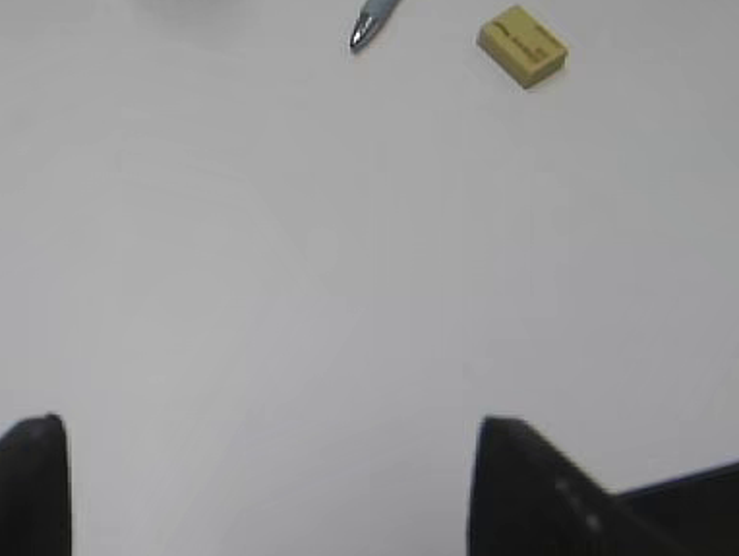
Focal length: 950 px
> To grasp the small yellow eraser block, what opening width is needed in inches?
0.9
